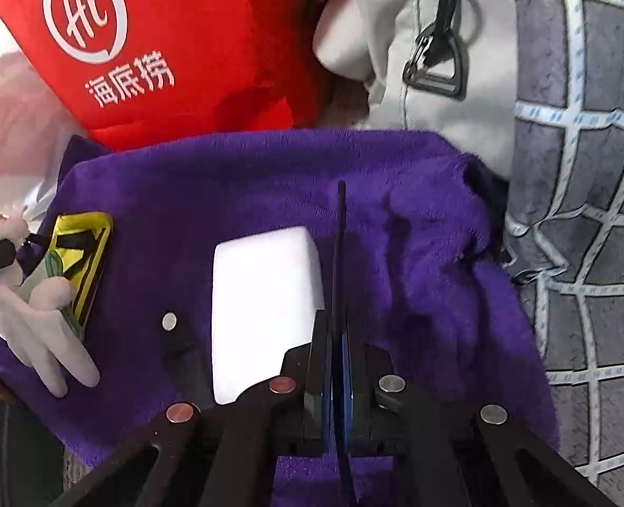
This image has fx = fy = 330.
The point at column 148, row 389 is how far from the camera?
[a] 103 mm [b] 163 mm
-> b
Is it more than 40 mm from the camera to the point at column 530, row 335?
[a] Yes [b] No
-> a
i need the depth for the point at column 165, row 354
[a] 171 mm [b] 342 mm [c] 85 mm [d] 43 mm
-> a
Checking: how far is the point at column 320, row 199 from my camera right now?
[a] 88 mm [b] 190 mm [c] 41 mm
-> b
